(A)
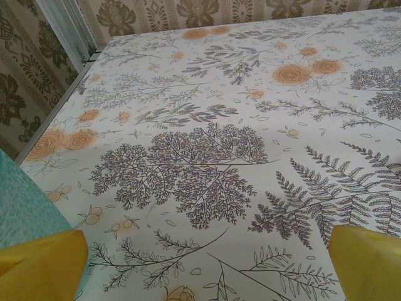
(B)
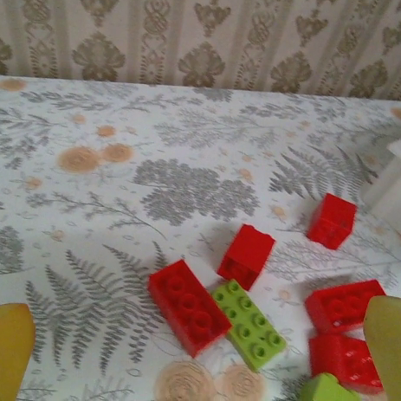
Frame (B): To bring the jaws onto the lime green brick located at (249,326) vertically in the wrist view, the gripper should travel 5.0 in down.
